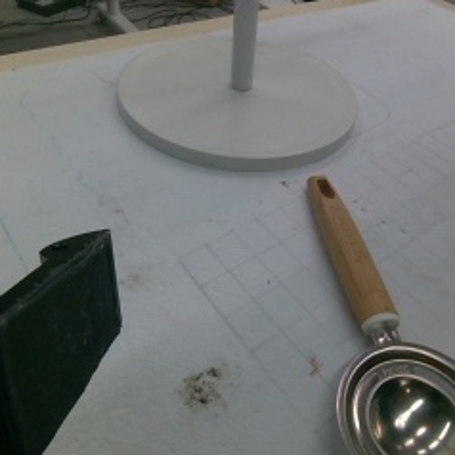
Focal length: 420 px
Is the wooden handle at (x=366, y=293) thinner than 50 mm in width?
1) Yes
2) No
1
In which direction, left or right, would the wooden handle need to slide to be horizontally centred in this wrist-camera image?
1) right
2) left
2
